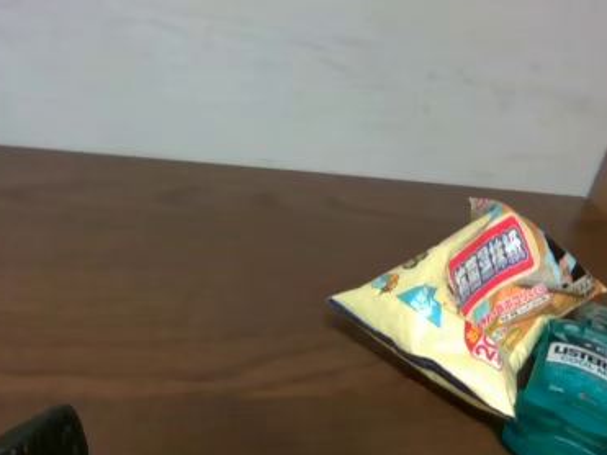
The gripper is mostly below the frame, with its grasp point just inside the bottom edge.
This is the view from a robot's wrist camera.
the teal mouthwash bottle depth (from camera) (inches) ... 12
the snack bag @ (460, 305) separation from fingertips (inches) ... 11
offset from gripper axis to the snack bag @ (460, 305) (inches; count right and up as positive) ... (+3, -4)
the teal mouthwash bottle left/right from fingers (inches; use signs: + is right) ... +5
